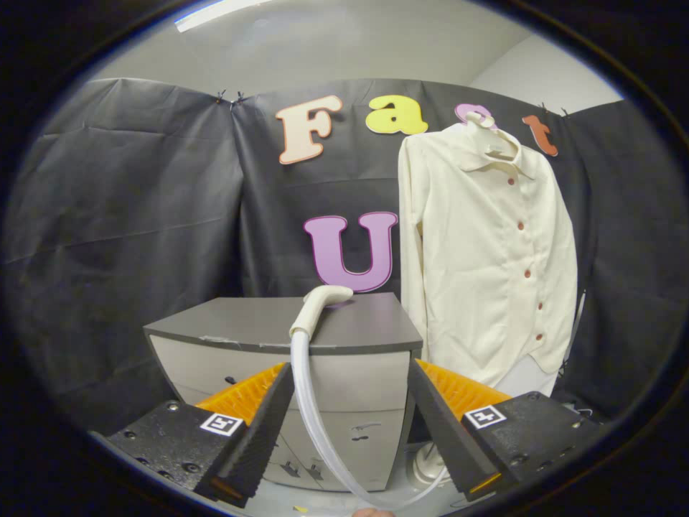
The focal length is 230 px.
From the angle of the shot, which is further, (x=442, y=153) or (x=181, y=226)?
(x=181, y=226)

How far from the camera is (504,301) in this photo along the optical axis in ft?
1.118

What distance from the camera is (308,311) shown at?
14.44 inches

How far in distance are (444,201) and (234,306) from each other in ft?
1.783

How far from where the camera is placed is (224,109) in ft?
2.277

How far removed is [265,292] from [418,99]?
1.051 meters

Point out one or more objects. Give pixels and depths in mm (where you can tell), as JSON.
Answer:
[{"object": "shirt", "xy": [489, 258], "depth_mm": 349}, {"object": "steamer", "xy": [320, 305]}, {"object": "ceiling strip light", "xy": [214, 14]}, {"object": "cabinet", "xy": [231, 327], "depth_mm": 393}, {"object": "cloth wall", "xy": [124, 207]}]

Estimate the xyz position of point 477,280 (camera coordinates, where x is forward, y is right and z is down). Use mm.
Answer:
(348, 223, 40)

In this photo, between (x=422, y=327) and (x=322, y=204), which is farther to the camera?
(x=322, y=204)

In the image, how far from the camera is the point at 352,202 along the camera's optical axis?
0.756 m

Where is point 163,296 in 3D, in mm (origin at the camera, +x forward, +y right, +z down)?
(513, -517, 117)

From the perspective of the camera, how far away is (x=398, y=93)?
2.321ft

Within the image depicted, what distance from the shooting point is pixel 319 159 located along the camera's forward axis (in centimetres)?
75.5

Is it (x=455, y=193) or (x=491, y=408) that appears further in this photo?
(x=455, y=193)

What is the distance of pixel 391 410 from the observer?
1.038 feet

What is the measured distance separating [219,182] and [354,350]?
73.2 centimetres

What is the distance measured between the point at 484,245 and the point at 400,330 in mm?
219

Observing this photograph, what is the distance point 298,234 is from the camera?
79.5cm
